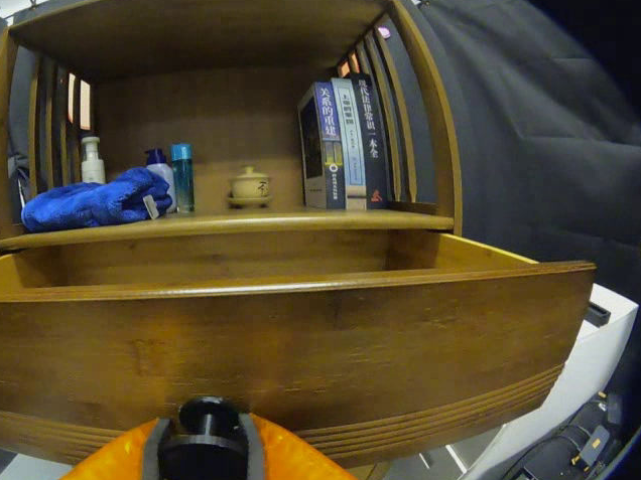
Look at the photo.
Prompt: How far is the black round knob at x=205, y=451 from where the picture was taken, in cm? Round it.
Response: roughly 9 cm

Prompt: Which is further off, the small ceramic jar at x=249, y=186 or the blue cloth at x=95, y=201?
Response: the small ceramic jar

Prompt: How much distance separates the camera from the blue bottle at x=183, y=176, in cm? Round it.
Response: roughly 57 cm

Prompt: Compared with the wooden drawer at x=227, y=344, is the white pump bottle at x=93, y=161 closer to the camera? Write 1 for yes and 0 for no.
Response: 0

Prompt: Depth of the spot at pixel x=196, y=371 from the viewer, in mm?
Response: roughly 128 mm

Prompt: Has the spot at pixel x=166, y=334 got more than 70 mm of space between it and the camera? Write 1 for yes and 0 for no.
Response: 1

